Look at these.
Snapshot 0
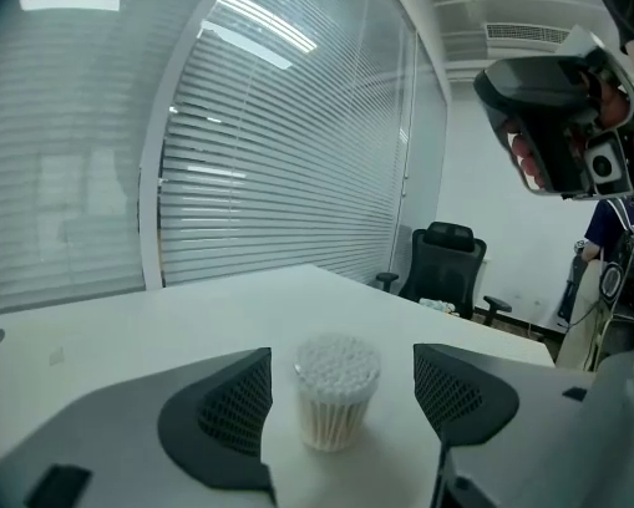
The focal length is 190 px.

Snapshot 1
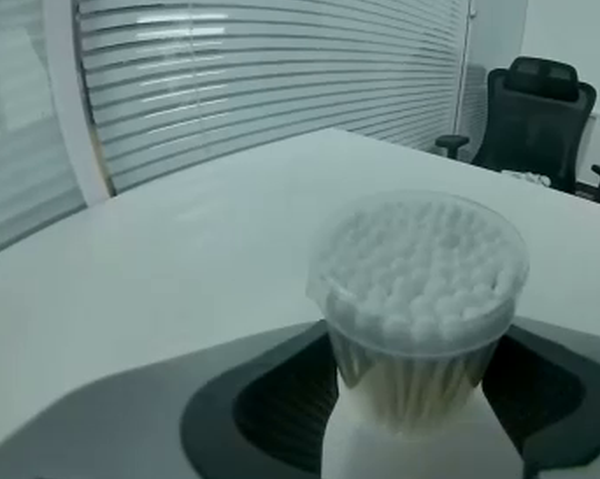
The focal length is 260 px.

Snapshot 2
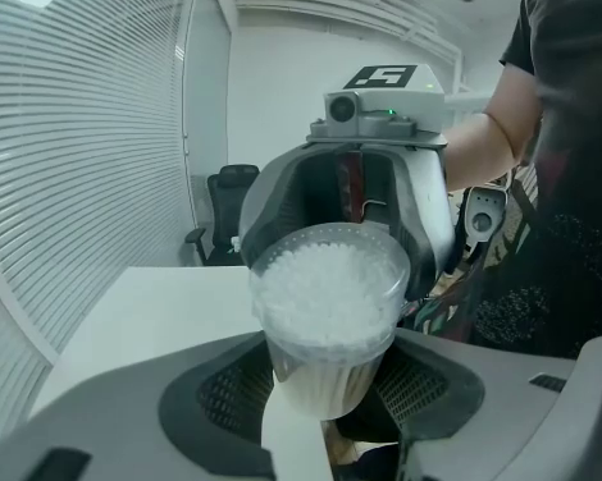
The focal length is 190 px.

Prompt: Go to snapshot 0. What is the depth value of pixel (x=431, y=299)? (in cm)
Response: 102.7

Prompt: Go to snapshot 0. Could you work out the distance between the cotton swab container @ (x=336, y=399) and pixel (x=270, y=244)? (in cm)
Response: 45.9

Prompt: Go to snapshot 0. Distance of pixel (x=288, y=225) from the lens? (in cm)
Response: 53.7

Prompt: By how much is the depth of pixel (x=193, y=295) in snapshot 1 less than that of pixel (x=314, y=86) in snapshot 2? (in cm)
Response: 169.4

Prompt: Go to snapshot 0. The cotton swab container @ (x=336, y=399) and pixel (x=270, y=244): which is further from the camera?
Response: pixel (x=270, y=244)

